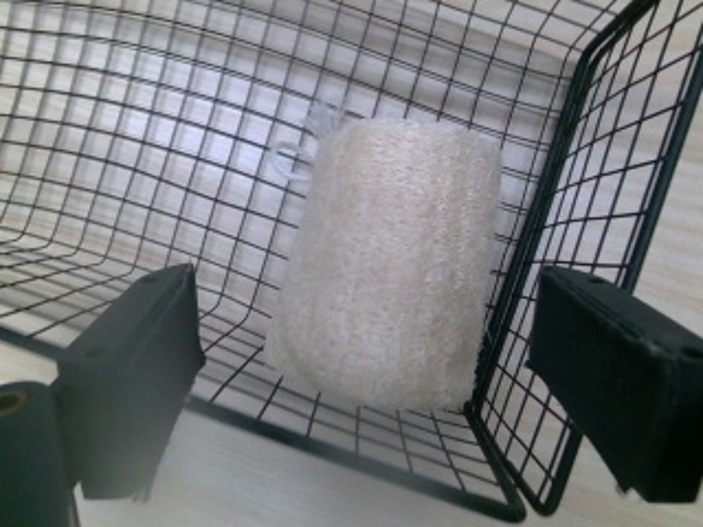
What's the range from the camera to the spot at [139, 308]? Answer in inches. 3.0 inches
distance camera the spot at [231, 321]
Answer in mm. 194 millimetres
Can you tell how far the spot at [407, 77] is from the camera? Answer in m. 0.188 metres
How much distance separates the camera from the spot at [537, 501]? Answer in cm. 11.7 centimetres
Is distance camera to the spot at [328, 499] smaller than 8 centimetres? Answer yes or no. no
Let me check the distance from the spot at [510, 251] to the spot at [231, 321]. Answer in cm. 11.4 centimetres
